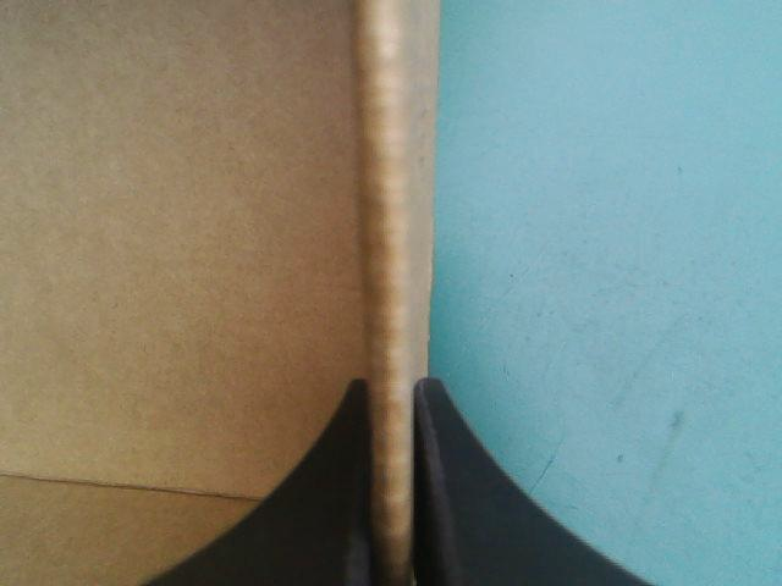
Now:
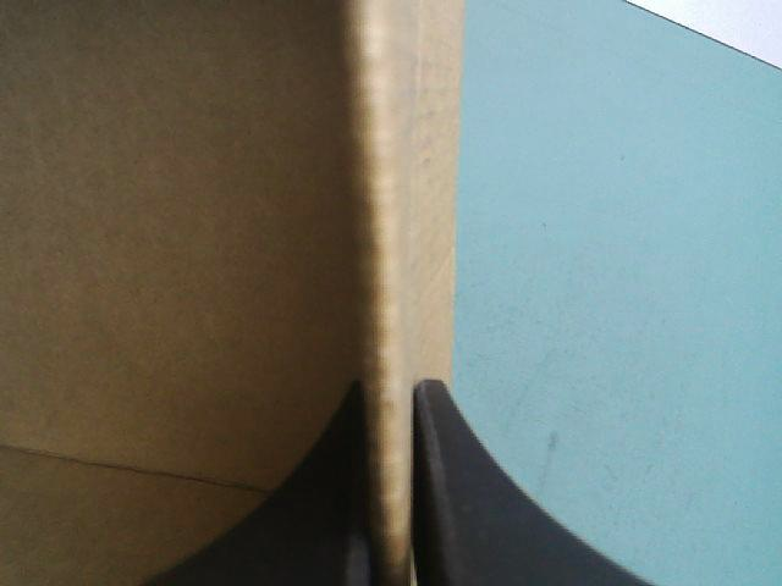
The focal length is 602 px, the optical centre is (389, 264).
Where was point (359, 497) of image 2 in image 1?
on the gripper
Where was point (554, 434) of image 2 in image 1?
[679, 412]
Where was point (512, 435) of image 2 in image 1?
[626, 410]
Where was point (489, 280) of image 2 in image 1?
[605, 235]
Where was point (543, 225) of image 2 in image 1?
[678, 169]
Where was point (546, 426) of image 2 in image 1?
[670, 403]
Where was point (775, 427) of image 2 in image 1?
out of view
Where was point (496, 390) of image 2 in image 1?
[608, 359]
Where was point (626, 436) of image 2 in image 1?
[777, 421]
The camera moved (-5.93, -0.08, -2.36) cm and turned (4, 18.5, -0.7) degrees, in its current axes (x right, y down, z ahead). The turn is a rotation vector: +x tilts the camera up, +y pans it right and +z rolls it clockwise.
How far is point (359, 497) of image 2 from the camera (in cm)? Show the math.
In image 1: it moves with the camera, so can't triangulate
Depth: about 7.8 cm
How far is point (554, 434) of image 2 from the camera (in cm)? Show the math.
In image 1: (679, 412)
Lens distortion: small
Without the rotation = (679, 412) rotated by (-4, -18.5, 0.7) degrees = (466, 444)
Parallax in x = 466 - 554 = -88 px
Pixels from centre = 466 - 389 = 77 px
Depth = (focal length * move right - pixels from centre * move ahead) / parallax = (602 * (-5.93) - 77 * (-2.36)) / (-88) = (-3569.86 - (-181.72)) / (-88) = -3388.14 / (-88) = 38.5 cm
